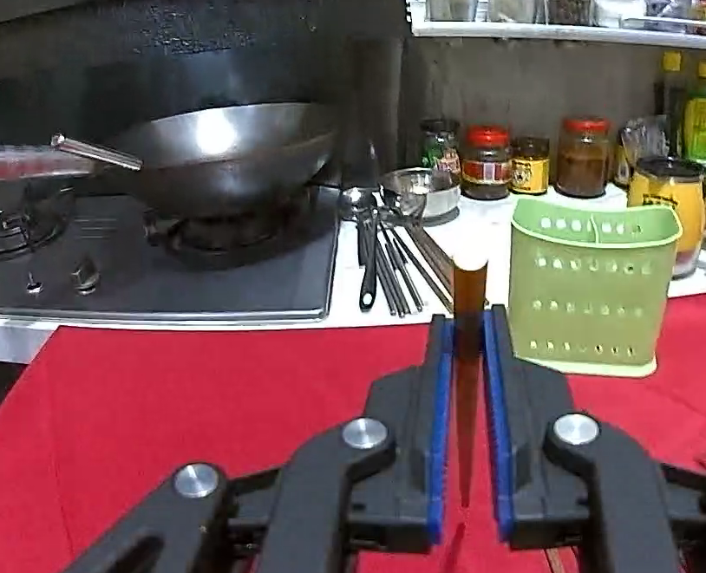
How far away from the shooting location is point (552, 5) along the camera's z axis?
683mm

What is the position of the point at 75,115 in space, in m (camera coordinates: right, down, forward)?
(-0.528, -0.285, 0.862)

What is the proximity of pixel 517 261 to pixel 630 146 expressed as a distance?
565mm

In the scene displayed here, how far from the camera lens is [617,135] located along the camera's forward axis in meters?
0.852

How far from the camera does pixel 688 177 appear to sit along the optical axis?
50.9cm

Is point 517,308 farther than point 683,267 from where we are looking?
No

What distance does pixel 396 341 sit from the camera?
506 millimetres

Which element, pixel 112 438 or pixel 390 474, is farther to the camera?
pixel 112 438

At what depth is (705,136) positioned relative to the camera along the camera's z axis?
784 millimetres

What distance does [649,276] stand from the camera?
37.3cm

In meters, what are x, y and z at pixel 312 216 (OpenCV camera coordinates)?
(-0.061, -0.103, 0.795)

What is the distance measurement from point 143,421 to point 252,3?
665 mm

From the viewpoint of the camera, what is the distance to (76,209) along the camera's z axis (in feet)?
2.904

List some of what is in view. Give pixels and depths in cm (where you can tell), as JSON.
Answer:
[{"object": "red cloth", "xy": [160, 424], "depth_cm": 41.6}, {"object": "green slotted holder", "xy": [590, 302], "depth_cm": 40.3}, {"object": "brown chopstick", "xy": [468, 281]}]

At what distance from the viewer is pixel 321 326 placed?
0.547 m

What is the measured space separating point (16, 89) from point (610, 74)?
3.687 feet

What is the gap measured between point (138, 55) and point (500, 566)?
0.892 m

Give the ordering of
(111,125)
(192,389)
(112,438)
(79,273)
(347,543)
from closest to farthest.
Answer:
(347,543) → (112,438) → (192,389) → (79,273) → (111,125)
